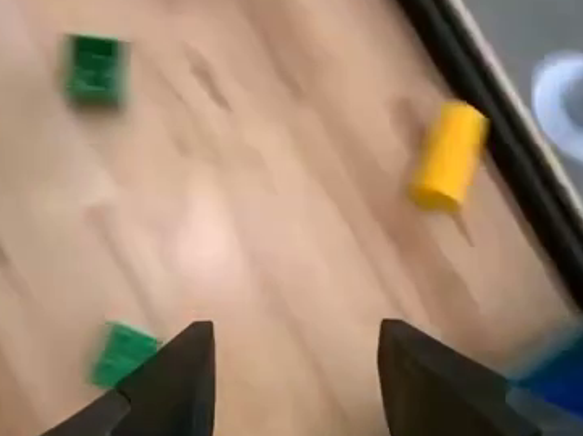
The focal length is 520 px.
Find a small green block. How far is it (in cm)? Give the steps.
Location: (96, 58)
Endpoints: (92, 36), (92, 104)
Apparent size = 104 − 36 = 68 px
Actual size ≈ 3.8 cm
Depth = focal length × actual size ÷ apparent size = 520 × 3.8 ÷ 68 = 29.1 cm
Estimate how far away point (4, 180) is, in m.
0.292
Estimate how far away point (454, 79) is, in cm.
34.8
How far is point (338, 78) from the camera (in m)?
0.338
